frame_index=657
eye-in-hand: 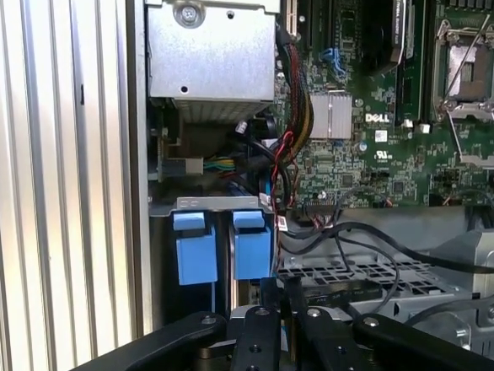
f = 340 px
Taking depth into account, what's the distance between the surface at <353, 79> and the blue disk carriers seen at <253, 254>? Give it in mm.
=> The Euclidean distance from the surface at <353, 79> to the blue disk carriers seen at <253, 254> measures 223 mm.
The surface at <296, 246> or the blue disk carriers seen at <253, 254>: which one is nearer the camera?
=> Between the surface at <296, 246> and the blue disk carriers seen at <253, 254>, the one more in the foreground is the blue disk carriers seen at <253, 254>.
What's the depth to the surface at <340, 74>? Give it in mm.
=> The depth at the surface at <340, 74> is 321 mm.
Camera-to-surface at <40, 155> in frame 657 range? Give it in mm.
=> Looking through the camera, the surface at <40, 155> in frame 657 is about 307 mm away.
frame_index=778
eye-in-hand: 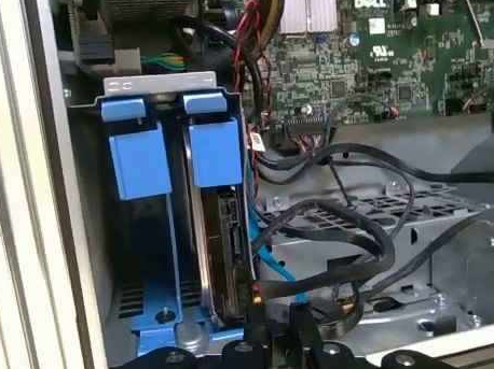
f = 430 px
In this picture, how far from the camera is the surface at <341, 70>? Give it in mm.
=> The z-distance from the camera to the surface at <341, 70> is 328 mm.
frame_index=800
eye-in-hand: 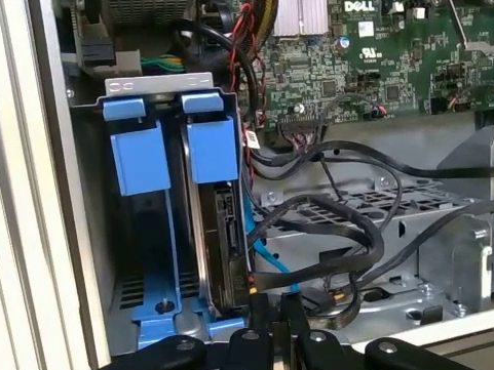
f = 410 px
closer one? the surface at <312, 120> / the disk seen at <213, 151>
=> Weighing the surface at <312, 120> against the disk seen at <213, 151> for camera distance, the nearer is the disk seen at <213, 151>.
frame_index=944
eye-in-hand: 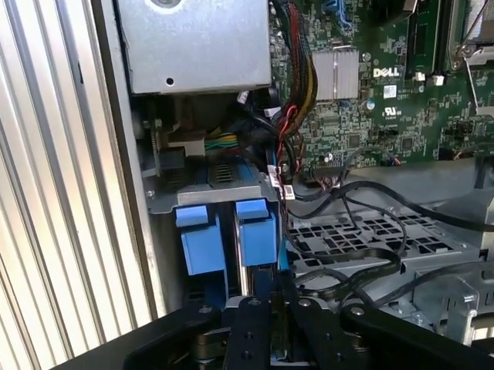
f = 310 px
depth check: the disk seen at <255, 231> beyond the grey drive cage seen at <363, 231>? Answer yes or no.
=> No
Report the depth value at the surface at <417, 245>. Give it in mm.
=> The surface at <417, 245> has a depth from the camera of 276 mm.
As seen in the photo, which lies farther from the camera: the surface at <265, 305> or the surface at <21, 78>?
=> When the surface at <265, 305> and the surface at <21, 78> are compared by camera distance, the farther is the surface at <21, 78>.
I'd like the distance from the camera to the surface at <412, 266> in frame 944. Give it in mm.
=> The depth of the surface at <412, 266> in frame 944 is 257 mm.
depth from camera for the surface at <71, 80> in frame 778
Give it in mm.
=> Seen from the camera, the surface at <71, 80> in frame 778 lies at a depth of 169 mm.
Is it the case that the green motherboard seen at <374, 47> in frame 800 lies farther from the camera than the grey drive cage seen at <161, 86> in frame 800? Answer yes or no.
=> Yes
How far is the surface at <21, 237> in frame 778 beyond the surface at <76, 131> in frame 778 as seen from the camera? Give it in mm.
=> Along the optical axis, the surface at <21, 237> in frame 778 is offset behind the surface at <76, 131> in frame 778 by 143 mm.
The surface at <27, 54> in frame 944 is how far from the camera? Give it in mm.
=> As far as I can tell, the surface at <27, 54> in frame 944 is 265 mm from the camera.
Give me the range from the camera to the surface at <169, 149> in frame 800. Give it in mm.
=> Looking through the camera, the surface at <169, 149> in frame 800 is about 184 mm away.
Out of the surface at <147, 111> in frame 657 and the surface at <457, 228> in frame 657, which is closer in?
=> Of the surface at <457, 228> in frame 657 and the surface at <147, 111> in frame 657, the one nearer the lens is the surface at <147, 111> in frame 657.
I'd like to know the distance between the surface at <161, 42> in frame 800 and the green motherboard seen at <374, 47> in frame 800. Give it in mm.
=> The segment joining the surface at <161, 42> in frame 800 and the green motherboard seen at <374, 47> in frame 800 has a length of 171 mm.
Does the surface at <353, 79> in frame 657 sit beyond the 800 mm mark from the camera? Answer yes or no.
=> No
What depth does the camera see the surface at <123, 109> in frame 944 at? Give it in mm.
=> The surface at <123, 109> in frame 944 is at a depth of 130 mm.
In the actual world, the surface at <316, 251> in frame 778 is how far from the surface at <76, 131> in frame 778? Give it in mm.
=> As the crow flies, the surface at <316, 251> in frame 778 to the surface at <76, 131> in frame 778 is 154 mm.
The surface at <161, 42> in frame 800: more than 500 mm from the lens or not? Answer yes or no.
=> No
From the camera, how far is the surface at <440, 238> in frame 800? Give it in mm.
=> The estimated depth of the surface at <440, 238> in frame 800 from the camera is 253 mm.
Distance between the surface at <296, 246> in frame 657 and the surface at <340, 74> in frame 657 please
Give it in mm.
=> The surface at <340, 74> in frame 657 lies at a distance from the surface at <296, 246> in frame 657 of about 177 mm.
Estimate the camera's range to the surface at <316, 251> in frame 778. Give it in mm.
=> The depth of the surface at <316, 251> in frame 778 is 256 mm.
